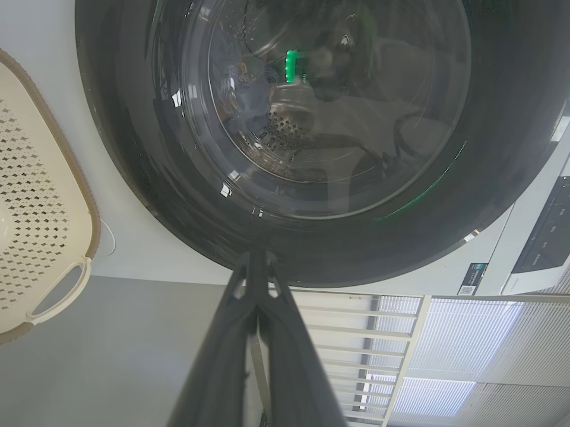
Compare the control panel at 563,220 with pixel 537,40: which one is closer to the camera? Pixel 537,40
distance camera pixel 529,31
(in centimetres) 23.3 centimetres
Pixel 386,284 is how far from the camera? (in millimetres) 430 millimetres
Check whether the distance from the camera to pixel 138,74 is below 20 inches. Yes
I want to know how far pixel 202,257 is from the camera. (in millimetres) 448 millimetres
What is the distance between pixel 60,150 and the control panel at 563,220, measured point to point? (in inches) 24.3 inches
